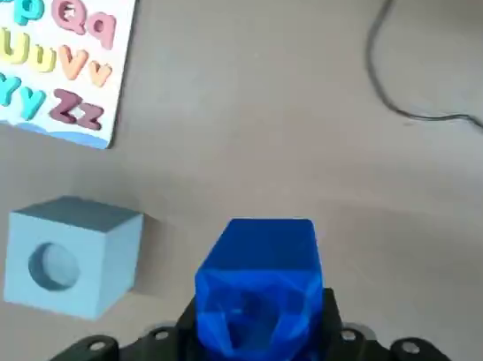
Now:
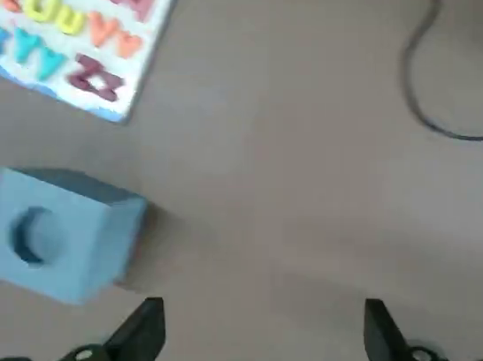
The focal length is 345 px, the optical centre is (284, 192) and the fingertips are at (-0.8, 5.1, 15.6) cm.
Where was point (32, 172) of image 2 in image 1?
[35, 211]
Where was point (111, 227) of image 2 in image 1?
[114, 248]
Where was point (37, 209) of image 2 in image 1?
[47, 244]
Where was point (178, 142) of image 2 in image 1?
[162, 158]
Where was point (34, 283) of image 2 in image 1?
[58, 306]
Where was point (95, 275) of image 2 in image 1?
[108, 291]
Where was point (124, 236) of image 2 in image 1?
[131, 249]
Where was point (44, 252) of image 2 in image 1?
[62, 278]
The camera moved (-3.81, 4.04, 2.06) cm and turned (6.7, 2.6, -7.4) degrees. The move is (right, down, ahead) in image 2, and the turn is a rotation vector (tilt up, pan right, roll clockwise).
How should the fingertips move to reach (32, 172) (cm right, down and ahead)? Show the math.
Match in image 1: (35, 211)
Lens distortion: small
With the camera's turn undone = (35, 211) rotated by (-6.7, -2.6, 7.4) degrees = (5, 218)
Disparity in y = 218 − 172 = 46 px
Pixels from centre = 218 − 192 = 26 px
Depth = (focal length × move down − pixels from centre × move ahead) / disparity = (345 × 4.04 − 26 × 2.06) / 46 = (1393.8 − 53.56) / 46 = 1340.24 / 46 = 29.1 cm
Right of the camera ≈ -21.6 cm
Down from the camera ≈ -1.7 cm
From the fingertips = (right, down, depth) − fingertips = (-21.6, -1.7, 29.1) − (-0.8, 5.1, 15.6) = (-20.8, -6.8, 13.5) cm
Would closing now pinch that exact spot? no
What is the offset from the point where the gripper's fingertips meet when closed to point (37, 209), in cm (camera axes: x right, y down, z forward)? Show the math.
Match in image 1: (47, 244)
Lens distortion: small
With the camera's turn undone = (47, 244) rotated by (-6.7, -2.6, 7.4) degrees = (10, 254)
Disparity in y = 254 − 209 = 45 px
Pixels from centre = 254 − 192 = 62 px
Depth = (focal length × move down − pixels from centre × move ahead) / disparity = (345 × 4.04 − 62 × 2.06) / 45 = (1393.8 − 127.72) / 45 = 1266.08 / 45 = 28.1 cm
Right of the camera ≈ -20.4 cm
Down from the camera ≈ 1.4 cm
From the fingertips = (right, down, depth) − fingertips = (-20.4, 1.4, 28.1) − (-0.8, 5.1, 15.6) = (-19.6, -3.7, 12.5) cm
Would closing now pinch that exact spot? no
